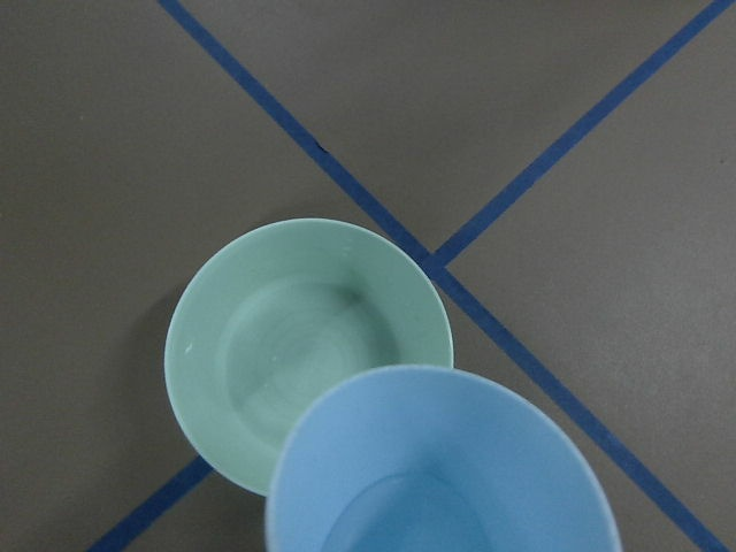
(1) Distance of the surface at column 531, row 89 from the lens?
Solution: 33.7 centimetres
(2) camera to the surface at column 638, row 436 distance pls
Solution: 26.5 centimetres
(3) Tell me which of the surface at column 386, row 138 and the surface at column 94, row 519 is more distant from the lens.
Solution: the surface at column 386, row 138
